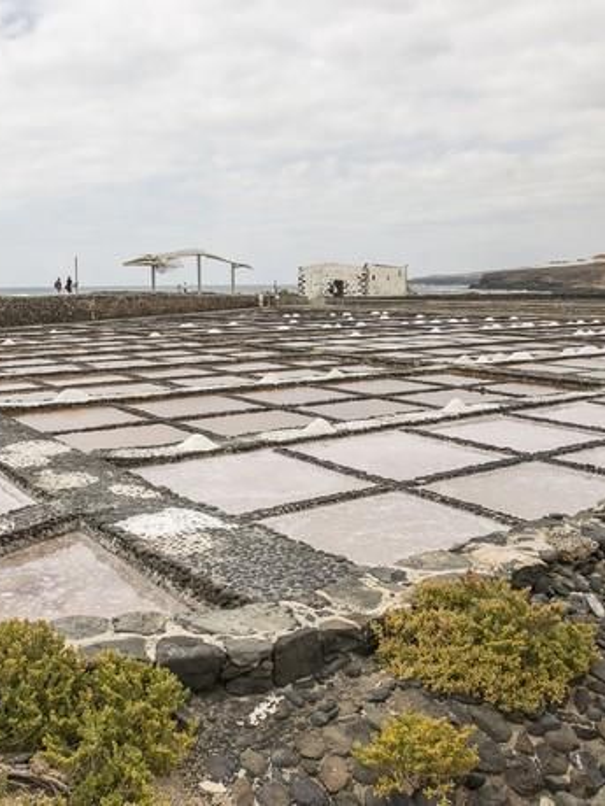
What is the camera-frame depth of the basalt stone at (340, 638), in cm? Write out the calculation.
Edge pixels: (320, 632), (368, 632)
Real size parallel to the image plane ≈ 19.8 cm
Apparent size = 368 − 320 = 48 px
Focal length ≈ 720 px
Distance from the camera = focal length × real size ÷ apparent size = 720 × 19.8 ÷ 48 = 297.0 cm
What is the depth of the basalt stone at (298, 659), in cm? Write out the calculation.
Edge pixels: (297, 630), (297, 680)
Real size parallel to the image plane ≈ 19.6 cm
Apparent size = 680 − 630 = 50 px
Distance from the camera = focal length × real size ÷ apparent size = 720 × 19.6 ÷ 50 = 282.2 cm
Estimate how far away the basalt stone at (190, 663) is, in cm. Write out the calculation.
Edge pixels: (155, 659), (227, 659)
Real size parallel to the image plane ≈ 27.0 cm
Apparent size = 227 − 155 = 72 px
Distance from the camera = focal length × real size ÷ apparent size = 720 × 27.0 ÷ 72 = 270.0 cm
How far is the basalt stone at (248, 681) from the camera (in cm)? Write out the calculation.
Edge pixels: (224, 685), (272, 679)
Real size parallel to the image plane ≈ 18.3 cm
Apparent size = √((272 − 224)² + (685 − 679)²) = 48 px
Distance from the camera = focal length × real size ÷ apparent size = 720 × 18.3 ÷ 48 = 274.5 cm
